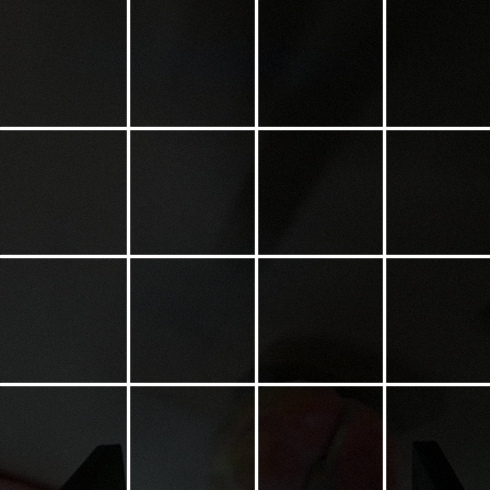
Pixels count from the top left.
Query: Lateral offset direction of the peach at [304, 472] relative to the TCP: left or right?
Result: right
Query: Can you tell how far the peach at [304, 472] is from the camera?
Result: about 175mm
